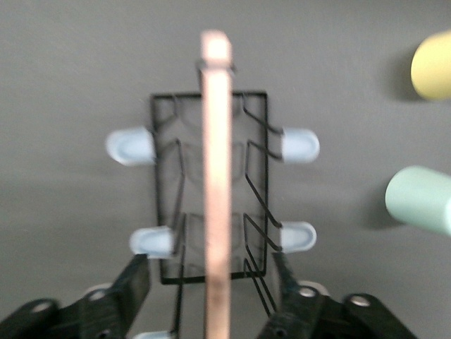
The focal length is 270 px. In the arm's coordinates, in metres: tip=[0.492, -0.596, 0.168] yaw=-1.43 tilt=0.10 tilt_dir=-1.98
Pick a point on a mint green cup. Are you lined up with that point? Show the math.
Mint green cup: pixel (418, 191)
Spot straight below the gripper: (210, 272)
Offset right in the image: about 0.233 m
Offset up in the image: about 0.018 m
Image right, in the arm's axes = (cos(yaw), sin(yaw)) = (cos(-1.43), sin(-1.43)) = (0.140, -0.990)
Image up, in the arm's axes = (-sin(yaw), cos(yaw)) = (0.990, 0.140)
Move = offset right * image right + offset up * image up = 0.233 * (0.140, -0.990) + 0.018 * (0.990, 0.140) = (0.050, -0.228) m
Target = tip + move = (0.492, -0.596) + (0.050, -0.228) = (0.542, -0.824) m
Distance to move = sqrt(0.050^2 + (-0.228)^2) = 0.233 m
Lined up (within 0.02 m)? 0.233 >= 0.02, so no
